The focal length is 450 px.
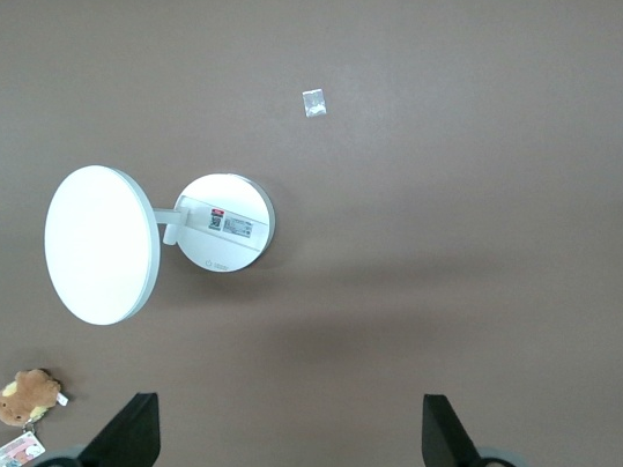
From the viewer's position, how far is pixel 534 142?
52.3cm

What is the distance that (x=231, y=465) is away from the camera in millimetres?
610

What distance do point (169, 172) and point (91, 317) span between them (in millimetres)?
267

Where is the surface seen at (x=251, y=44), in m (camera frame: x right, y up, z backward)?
(-0.071, 0.225, -0.534)

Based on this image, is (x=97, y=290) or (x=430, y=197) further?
(x=430, y=197)

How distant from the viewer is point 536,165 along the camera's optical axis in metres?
0.526

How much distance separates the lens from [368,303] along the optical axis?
56.5cm

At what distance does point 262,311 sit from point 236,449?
0.199m

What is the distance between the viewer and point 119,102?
556 mm

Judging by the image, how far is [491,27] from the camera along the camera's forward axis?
510mm

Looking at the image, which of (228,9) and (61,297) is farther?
(228,9)

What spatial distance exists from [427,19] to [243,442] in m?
0.584

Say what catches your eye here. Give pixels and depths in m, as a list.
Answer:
- tag (14, 454): 0.628 m
- white stand (219, 222): 0.535 m

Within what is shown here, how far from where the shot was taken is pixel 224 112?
547 millimetres

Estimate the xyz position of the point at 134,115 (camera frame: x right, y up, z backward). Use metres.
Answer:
(-0.219, 0.147, -0.557)

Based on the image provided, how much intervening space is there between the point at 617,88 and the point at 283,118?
39.1 centimetres

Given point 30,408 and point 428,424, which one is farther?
point 30,408

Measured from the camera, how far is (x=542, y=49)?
20.03 inches
